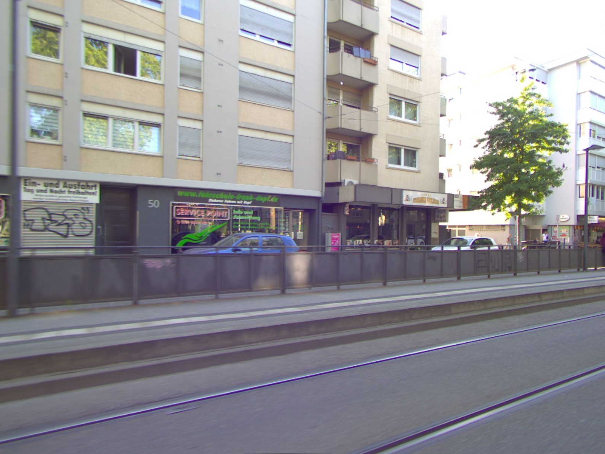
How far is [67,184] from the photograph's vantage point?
520 inches

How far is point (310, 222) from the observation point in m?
19.3

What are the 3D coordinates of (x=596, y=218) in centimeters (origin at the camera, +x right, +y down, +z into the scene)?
(2759, -72, 3605)

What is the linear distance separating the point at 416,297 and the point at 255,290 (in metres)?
3.16

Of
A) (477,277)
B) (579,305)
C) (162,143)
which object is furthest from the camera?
(162,143)

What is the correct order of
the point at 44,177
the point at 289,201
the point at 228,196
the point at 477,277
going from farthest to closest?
the point at 289,201 > the point at 228,196 > the point at 44,177 > the point at 477,277

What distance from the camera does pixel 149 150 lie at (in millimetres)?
14696

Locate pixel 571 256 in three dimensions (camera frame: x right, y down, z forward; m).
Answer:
(10.16, 1.08, 14.47)

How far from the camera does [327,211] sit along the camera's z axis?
19419 mm

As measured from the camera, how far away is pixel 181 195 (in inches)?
606

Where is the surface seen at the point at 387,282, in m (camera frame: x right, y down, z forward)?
(2.10, 1.32, 9.27)

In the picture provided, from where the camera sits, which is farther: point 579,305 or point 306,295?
point 579,305

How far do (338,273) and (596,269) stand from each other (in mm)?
11100

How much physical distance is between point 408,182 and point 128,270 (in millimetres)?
19083

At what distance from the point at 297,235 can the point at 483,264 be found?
31.9 ft

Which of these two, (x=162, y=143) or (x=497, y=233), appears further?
(x=497, y=233)

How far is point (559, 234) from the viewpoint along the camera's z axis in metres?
36.1

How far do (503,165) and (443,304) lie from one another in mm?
17865

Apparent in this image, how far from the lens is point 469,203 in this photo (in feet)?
72.0

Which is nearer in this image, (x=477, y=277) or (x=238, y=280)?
(x=238, y=280)

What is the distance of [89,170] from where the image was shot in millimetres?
13474

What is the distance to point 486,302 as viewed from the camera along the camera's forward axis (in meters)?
7.31

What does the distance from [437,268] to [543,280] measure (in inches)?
103
